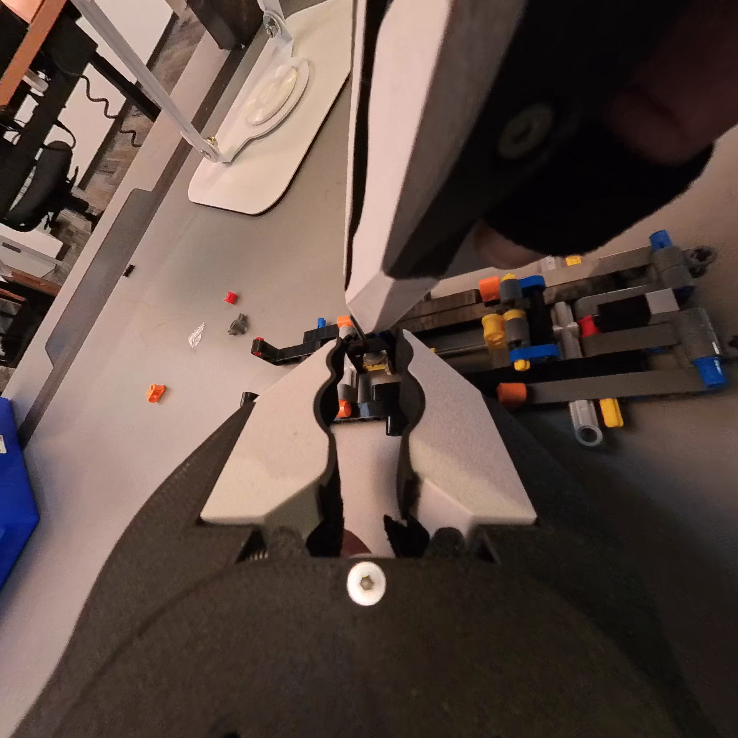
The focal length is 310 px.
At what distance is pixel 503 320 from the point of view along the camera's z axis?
124 mm

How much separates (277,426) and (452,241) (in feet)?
0.205

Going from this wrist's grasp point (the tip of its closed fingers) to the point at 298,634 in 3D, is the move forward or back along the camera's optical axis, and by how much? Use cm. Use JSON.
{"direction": "back", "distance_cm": 10.8}

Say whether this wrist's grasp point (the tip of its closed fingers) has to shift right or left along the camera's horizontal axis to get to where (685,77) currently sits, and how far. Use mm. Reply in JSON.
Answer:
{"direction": "right", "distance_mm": 40}

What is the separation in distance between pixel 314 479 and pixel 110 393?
33.2cm

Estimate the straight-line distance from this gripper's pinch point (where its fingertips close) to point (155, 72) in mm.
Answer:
4933

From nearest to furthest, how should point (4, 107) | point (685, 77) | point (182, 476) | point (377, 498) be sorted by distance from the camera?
point (685, 77) → point (182, 476) → point (377, 498) → point (4, 107)

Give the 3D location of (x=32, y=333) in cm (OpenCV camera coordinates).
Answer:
(-157.4, -16.5, 145.0)

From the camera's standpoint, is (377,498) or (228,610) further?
(377,498)

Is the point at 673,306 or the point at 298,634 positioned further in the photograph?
the point at 673,306

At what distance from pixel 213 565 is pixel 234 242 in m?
0.273

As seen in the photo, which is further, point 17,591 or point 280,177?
point 17,591

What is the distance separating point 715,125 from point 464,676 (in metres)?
0.081

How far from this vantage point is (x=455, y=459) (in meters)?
0.075

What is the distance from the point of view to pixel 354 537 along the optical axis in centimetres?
14.6

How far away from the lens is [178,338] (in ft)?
0.882

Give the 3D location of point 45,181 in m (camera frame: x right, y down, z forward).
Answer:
(-1.852, -1.071, 1.770)

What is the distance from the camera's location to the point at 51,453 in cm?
32.6

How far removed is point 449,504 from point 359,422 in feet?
0.322

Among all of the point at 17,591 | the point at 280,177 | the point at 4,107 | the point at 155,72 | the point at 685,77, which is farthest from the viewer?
the point at 155,72

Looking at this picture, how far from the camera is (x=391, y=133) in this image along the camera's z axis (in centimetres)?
5.0

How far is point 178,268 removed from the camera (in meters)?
0.305

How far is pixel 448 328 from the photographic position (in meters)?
0.144

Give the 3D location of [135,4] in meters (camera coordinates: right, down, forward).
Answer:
(-2.365, -3.697, 3.137)

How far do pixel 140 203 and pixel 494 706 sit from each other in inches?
21.65

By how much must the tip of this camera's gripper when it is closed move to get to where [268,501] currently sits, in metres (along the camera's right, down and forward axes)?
(-0.021, 0.043, -0.086)

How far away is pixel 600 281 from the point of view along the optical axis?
118mm
